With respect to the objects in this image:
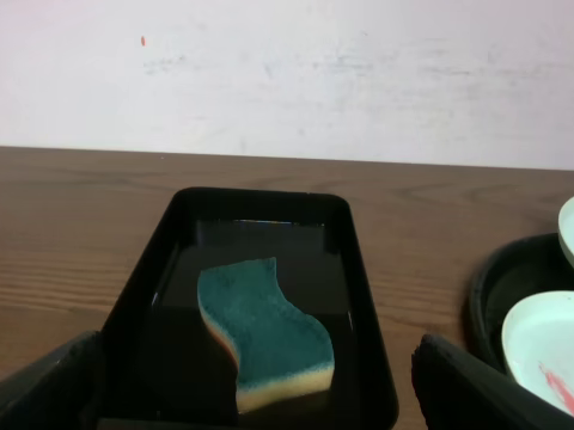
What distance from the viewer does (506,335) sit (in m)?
0.295

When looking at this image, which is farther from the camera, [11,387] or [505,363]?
[505,363]

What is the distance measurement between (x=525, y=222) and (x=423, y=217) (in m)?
0.122

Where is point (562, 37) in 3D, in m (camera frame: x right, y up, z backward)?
(0.356, 0.230, -0.524)

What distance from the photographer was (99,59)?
0.510m

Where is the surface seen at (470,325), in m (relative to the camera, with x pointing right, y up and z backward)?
(0.152, -0.092, -0.333)

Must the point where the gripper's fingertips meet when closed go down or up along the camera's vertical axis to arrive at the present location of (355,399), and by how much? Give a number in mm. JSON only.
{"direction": "down", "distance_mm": 91}

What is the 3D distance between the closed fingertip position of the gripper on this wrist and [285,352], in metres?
0.174

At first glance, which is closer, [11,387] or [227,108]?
[11,387]

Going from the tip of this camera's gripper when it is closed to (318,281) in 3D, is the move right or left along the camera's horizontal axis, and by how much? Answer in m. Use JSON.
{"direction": "right", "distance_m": 0.036}

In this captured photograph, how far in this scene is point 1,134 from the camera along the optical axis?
0.574m

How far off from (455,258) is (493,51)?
0.302 meters

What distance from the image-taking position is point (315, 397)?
264mm

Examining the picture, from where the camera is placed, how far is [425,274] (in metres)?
0.388

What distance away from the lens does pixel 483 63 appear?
0.536 m

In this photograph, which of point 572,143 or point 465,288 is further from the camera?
point 572,143

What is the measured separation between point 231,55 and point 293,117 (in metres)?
0.122

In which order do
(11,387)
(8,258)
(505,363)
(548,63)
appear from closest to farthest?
(11,387) < (505,363) < (8,258) < (548,63)

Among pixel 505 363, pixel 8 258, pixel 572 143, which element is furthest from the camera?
pixel 572 143

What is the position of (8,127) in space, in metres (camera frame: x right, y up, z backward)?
(-0.428, 0.135, -0.565)

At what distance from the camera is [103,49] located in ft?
1.649

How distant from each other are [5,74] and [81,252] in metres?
0.336

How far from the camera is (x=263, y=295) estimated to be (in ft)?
0.991

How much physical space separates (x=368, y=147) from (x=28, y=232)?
0.466 metres

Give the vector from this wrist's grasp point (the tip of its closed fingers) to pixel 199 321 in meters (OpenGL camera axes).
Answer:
(-0.065, -0.053, -0.217)

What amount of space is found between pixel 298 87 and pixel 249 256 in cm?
27.1

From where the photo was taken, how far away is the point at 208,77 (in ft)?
1.737
